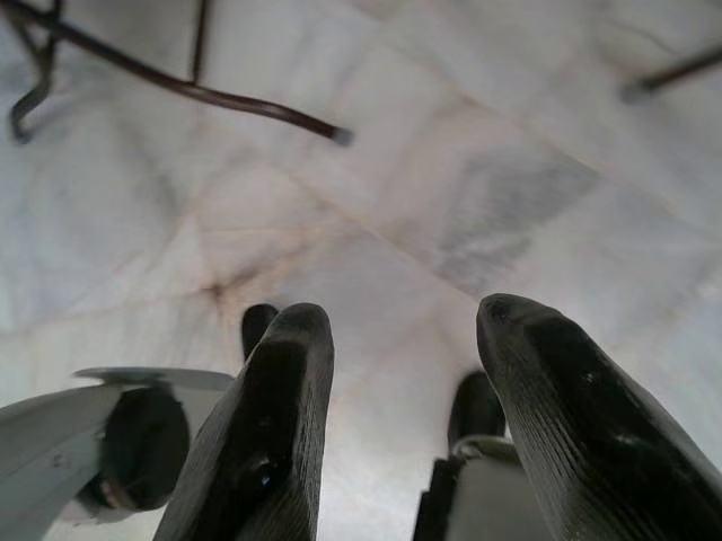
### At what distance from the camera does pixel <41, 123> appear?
35 in.

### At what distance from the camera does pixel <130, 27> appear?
35 in.

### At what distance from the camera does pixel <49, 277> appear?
33 in.

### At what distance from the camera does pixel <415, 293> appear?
26 in.

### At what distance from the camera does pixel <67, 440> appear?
11 in.

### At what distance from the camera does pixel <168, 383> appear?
14 in.

